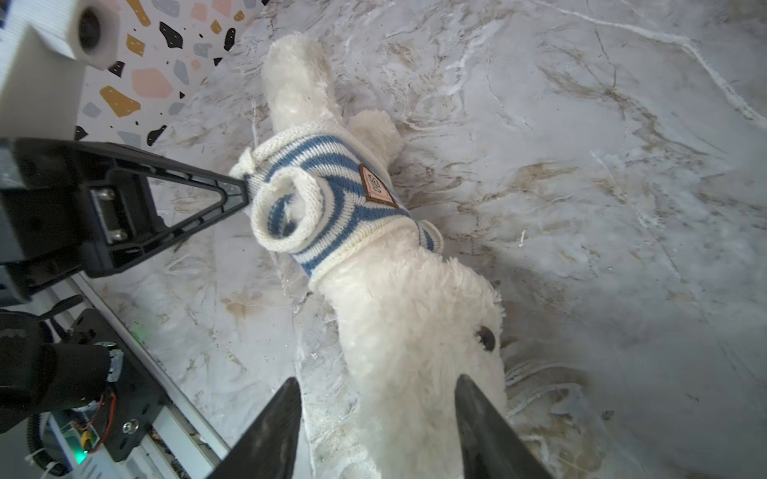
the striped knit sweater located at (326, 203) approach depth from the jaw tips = 9.2 cm.
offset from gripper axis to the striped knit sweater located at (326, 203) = 2.9 cm left and 3.1 cm up.
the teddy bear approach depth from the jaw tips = 6.6 cm.
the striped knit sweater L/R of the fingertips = Left.
